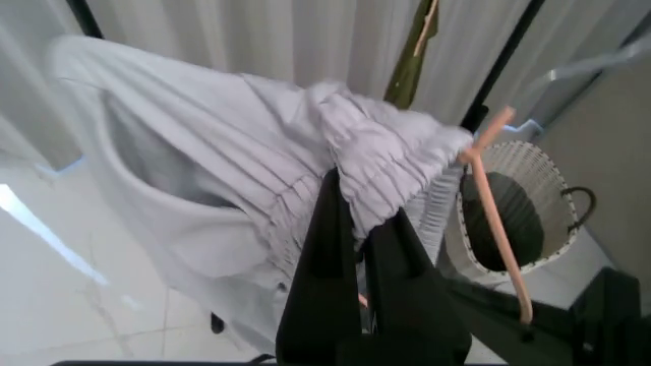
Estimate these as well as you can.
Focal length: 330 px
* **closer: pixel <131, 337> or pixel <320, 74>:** Pixel <131, 337>.
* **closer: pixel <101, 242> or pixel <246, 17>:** Pixel <246, 17>.
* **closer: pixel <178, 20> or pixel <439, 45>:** Pixel <178, 20>.
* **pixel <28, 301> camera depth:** 115 cm.
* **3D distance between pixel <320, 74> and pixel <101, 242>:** 109 cm.
